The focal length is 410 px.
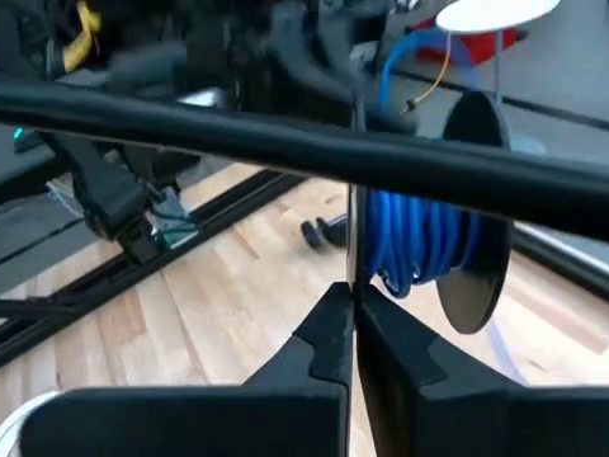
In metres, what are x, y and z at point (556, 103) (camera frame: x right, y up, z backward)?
(1.277, 0.634, -2.035)

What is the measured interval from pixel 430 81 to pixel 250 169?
221.9 cm

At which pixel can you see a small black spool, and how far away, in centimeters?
(421, 235), 11.7 centimeters

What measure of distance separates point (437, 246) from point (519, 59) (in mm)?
2898

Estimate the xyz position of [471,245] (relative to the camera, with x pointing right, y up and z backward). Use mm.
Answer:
(48, -5, -118)

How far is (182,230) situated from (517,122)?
191.9 cm

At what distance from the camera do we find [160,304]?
58.4 cm

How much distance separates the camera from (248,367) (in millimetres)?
458

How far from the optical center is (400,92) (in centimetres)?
264.9

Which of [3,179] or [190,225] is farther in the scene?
[3,179]

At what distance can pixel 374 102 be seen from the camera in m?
0.19

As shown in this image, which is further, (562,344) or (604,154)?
(604,154)

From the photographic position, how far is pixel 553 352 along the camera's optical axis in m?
0.37

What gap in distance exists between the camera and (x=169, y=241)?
2.125ft

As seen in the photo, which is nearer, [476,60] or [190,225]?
[190,225]

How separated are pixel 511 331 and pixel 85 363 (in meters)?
0.52

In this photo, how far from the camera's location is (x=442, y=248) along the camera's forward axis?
0.12m

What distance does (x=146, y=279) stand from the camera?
634 mm
